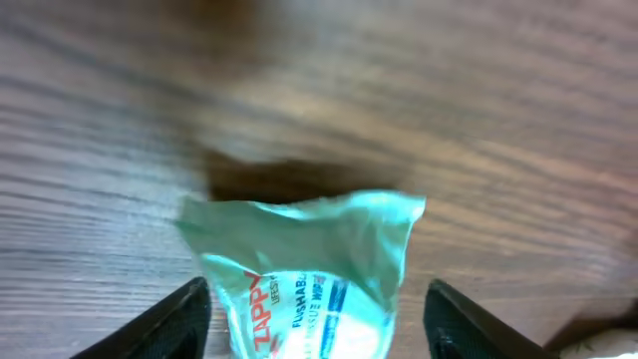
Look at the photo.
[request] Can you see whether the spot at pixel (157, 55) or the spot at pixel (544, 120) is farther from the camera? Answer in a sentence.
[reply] It would be the spot at pixel (544, 120).
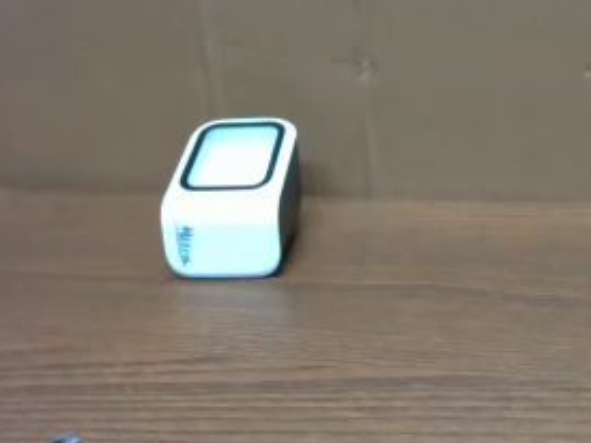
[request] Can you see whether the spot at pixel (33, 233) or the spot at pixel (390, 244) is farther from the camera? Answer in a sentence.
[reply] It would be the spot at pixel (33, 233).
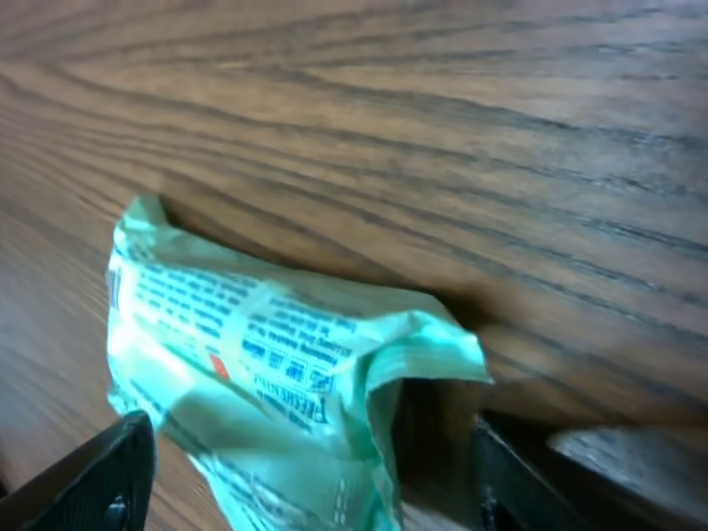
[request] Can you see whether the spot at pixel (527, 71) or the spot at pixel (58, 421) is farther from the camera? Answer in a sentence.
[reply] It would be the spot at pixel (58, 421).
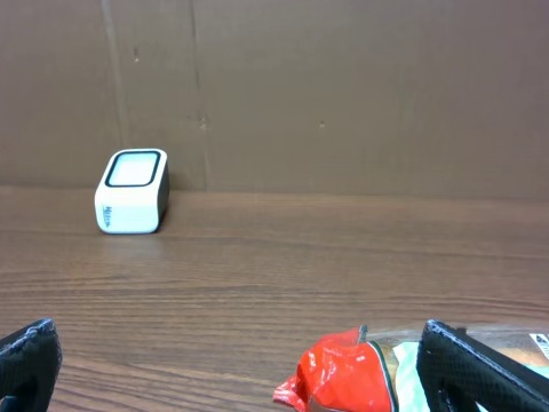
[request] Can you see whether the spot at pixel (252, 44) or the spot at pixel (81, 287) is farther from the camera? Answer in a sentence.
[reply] It would be the spot at pixel (252, 44).
